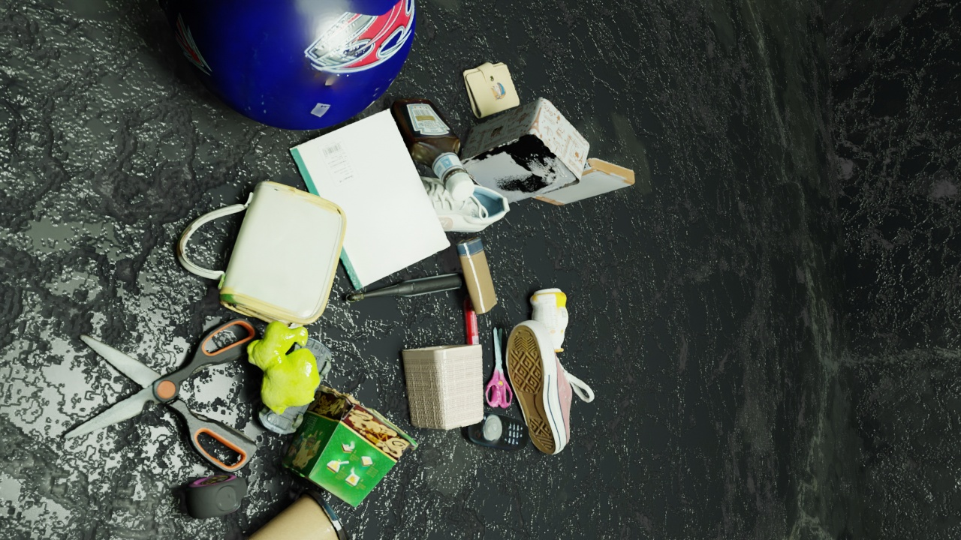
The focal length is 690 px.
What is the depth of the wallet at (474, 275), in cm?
108.3
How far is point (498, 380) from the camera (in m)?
1.116
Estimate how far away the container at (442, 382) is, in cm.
98.2
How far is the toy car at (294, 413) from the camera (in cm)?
84.2
